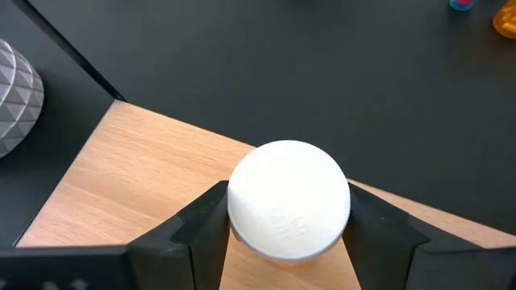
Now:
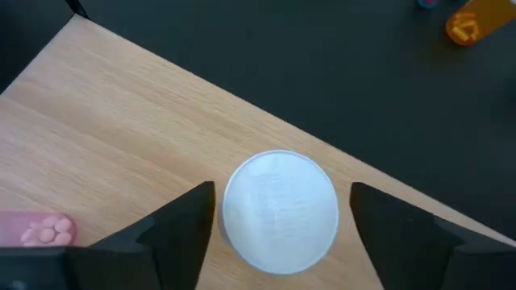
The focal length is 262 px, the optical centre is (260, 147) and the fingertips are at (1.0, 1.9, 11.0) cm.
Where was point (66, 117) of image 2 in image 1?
[110, 192]
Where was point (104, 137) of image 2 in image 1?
[142, 207]
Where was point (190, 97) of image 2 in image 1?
[214, 157]
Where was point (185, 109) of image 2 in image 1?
[212, 169]
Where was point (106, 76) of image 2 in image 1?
[141, 150]
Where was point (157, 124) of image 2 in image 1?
[187, 188]
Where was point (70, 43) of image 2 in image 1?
[111, 126]
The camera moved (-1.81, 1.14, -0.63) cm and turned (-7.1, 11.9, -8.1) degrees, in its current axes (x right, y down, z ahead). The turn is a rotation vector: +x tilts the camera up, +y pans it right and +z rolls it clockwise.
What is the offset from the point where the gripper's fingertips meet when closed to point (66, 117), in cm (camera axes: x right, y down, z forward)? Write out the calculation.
Same point in image 1: (110, 192)
Lens distortion: small
With the camera's turn undone = (110, 192) rotated by (7.1, -11.9, 8.1) degrees = (25, 135)
Parallax in x = 25 − 66 = -41 px
Pixels from centre = 25 − 260 = -235 px
Depth = (focal length × move right − pixels from centre × move ahead) / parallax = (262 × (-1.81) − (-235) × (-0.63)) / (-41) = (-474.22 − 148.05) / (-41) = -622.27 / (-41) = 15.2 cm
Right of the camera ≈ -11.4 cm
Down from the camera ≈ -1.8 cm
Offset = (right, down, depth) − fingertips = (-11.4, -1.8, 15.2) − (1.0, 1.9, 11.0) = (-12.4, -3.7, 4.2) cm
Would the fingertips close on that exact spot? no
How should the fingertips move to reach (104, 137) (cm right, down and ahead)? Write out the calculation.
Same point in image 1: (142, 207)
Lens distortion: small
With the camera's turn undone = (142, 207) rotated by (7.1, -11.9, 8.1) degrees = (66, 156)
Parallax in x = 66 − 104 = -38 px
Pixels from centre = 66 − 260 = -194 px
Depth = (focal length × move right − pixels from centre × move ahead) / parallax = (262 × (-1.81) − (-194) × (-0.63)) / (-38) = (-474.22 − 122.22) / (-38) = -596.44 / (-38) = 15.7 cm
Right of the camera = (x − centre x) × depth / focal length = (104 − 260) × 15.7 / 262 = -9.3 cm
Down from the camera = (y − centre y) × depth / focal length = (137 − 147) × 15.7 / 262 = -0.6 cm
Offset = (right, down, depth) − fingertips = (-9.3, -0.6, 15.7) − (1.0, 1.9, 11.0) = (-10.3, -2.5, 4.7) cm
Would the fingertips close on that exact spot? no
